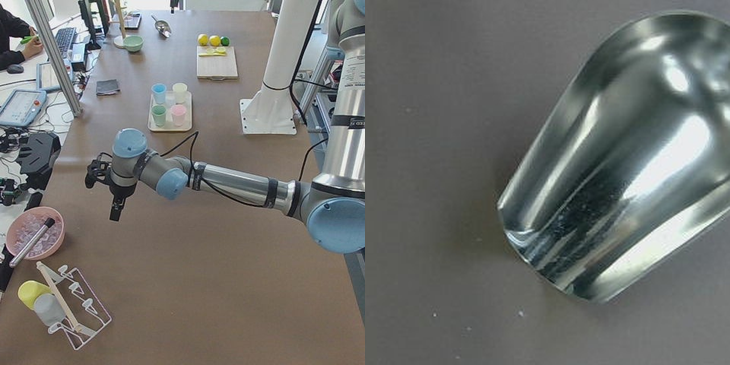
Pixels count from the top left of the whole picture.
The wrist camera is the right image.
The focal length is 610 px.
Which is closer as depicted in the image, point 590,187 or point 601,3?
point 590,187

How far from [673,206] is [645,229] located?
0.059ft

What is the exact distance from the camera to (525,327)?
1.018 feet

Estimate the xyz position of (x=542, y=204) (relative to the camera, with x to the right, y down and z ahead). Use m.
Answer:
(-0.003, 0.011, 0.297)

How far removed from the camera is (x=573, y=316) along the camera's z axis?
31.0 centimetres

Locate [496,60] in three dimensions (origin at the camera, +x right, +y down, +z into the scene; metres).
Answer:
(-0.027, -0.065, 0.319)

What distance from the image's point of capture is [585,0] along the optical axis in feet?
1.047

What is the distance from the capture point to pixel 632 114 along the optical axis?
0.944 feet

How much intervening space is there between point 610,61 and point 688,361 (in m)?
0.153

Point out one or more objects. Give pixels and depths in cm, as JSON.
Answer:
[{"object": "metal scoop", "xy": [651, 158], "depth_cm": 28.9}]

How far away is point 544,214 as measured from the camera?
29.8cm

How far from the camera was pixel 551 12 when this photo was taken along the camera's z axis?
0.319 meters

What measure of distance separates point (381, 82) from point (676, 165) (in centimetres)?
15.8

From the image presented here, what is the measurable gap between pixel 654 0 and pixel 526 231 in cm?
13.8

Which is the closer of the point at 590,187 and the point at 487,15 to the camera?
the point at 590,187

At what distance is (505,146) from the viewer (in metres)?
0.316

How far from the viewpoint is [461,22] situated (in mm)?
320
